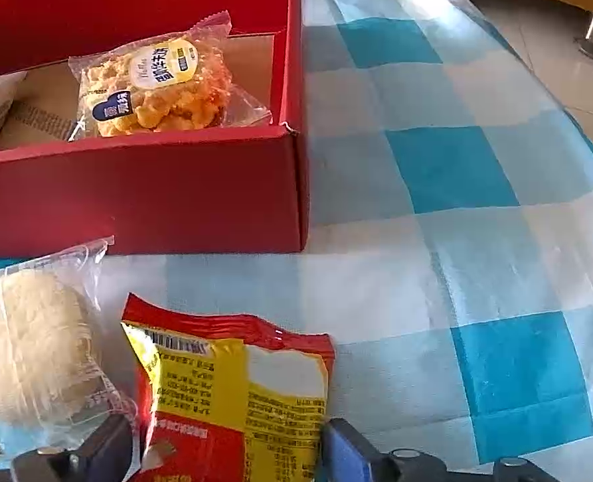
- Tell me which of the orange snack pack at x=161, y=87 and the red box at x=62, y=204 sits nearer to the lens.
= red box
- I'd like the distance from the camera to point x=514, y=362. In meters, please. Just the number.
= 0.182
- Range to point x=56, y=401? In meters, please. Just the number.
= 0.137
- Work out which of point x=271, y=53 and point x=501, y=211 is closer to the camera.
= point x=501, y=211
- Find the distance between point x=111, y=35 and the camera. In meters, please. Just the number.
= 0.302
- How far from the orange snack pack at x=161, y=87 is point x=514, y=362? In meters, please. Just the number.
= 0.199
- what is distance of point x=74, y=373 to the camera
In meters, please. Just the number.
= 0.143
